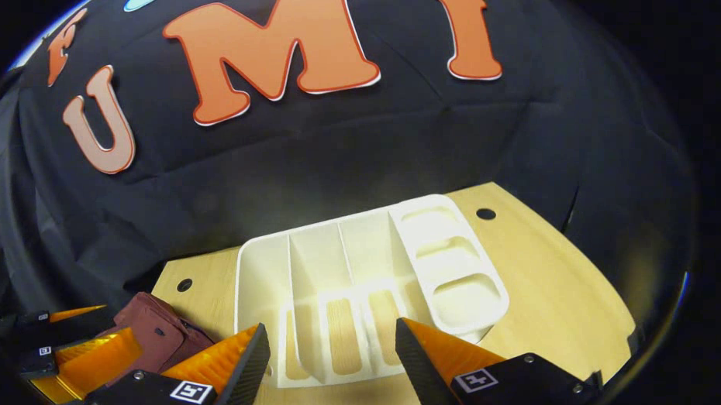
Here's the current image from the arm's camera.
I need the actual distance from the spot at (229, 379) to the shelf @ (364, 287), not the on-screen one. Somewhere around 40 centimeters.
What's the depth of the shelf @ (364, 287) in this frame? Approximately 45 centimeters.
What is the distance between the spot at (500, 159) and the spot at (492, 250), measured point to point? It's about 31 centimeters.
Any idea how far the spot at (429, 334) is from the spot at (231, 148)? I get 48 centimeters.
